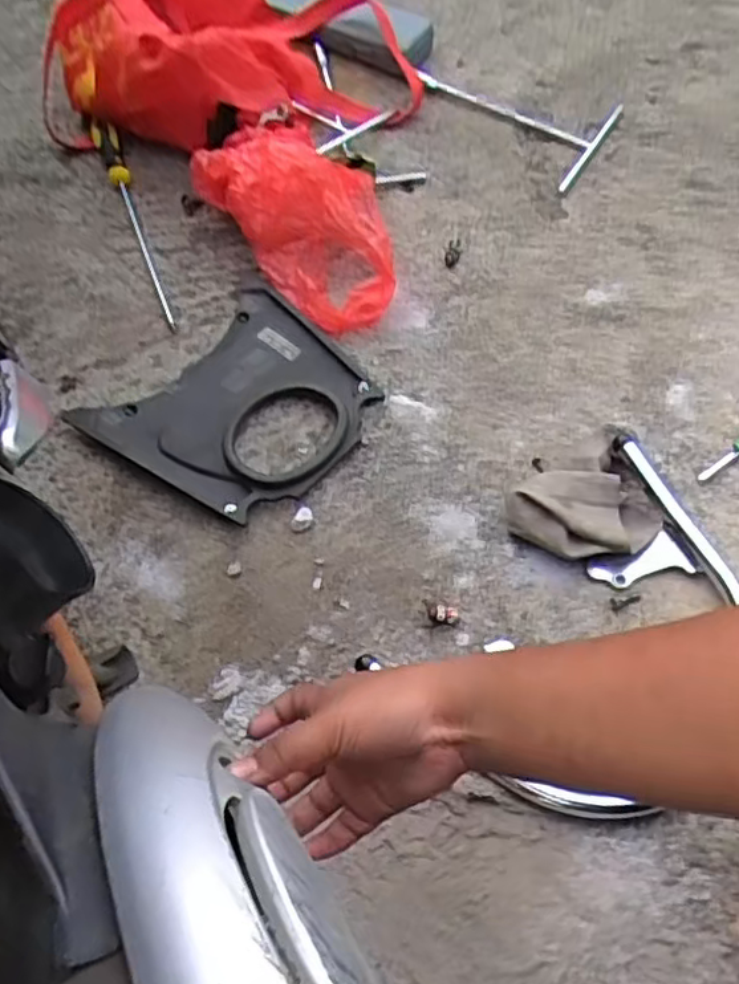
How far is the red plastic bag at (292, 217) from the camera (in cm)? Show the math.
Opposite edges: (234, 133), (385, 315)
Actual span ≈ 27.2 cm
Span in the image = √((385 - 234)² + (315 - 133)²) = 236 px
Focal length ≈ 800 px
Distance = focal length · actual span / span in the image = 800 · 27.2 / 236 = 92.2 cm
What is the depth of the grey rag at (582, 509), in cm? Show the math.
Opposite edges: (505, 518), (660, 519)
Actual span ≈ 15.3 cm
Span in the image = √((660 - 505)² + (519 - 518)²) = 155 px
Distance = focal length · actual span / span in the image = 800 · 15.3 / 155 = 79.0 cm
